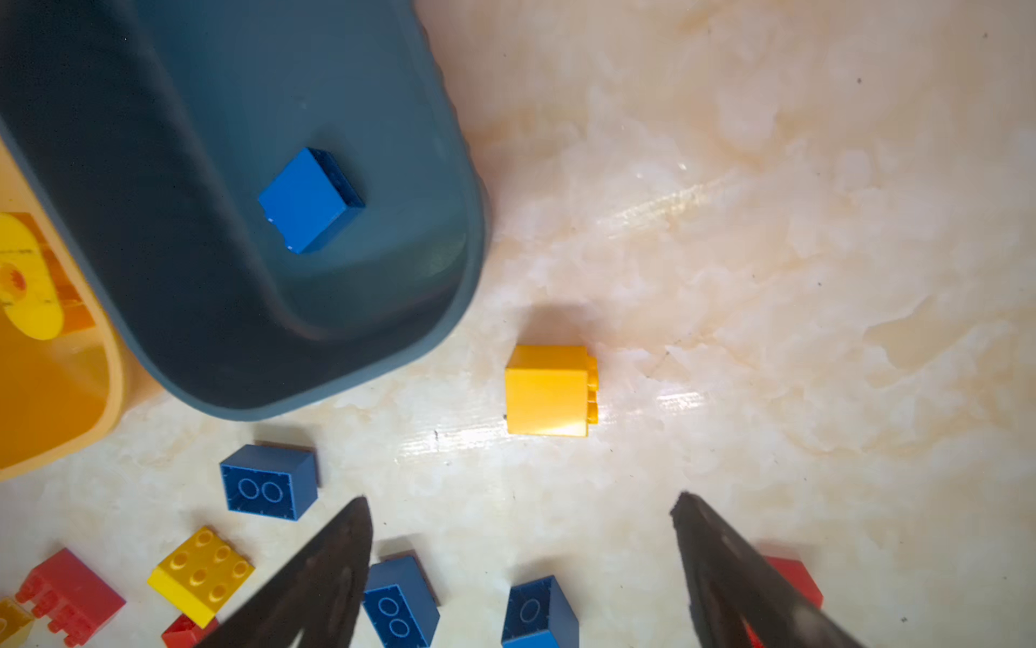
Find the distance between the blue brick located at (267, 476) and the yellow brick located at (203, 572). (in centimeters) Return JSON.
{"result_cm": 9.6}
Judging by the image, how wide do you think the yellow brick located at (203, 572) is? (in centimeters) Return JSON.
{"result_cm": 4.7}
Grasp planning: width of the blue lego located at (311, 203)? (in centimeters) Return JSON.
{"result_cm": 4.2}
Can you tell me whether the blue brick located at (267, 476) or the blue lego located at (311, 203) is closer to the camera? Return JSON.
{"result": "blue lego"}
